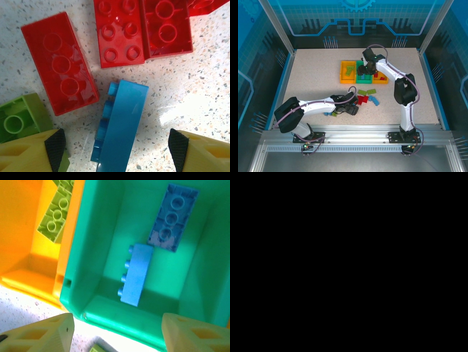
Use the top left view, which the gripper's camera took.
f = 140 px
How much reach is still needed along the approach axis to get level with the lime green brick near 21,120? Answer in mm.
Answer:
about 5 millimeters
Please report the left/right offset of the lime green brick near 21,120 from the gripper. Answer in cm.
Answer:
left: 6.5 centimeters
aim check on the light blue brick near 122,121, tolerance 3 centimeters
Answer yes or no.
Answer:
yes
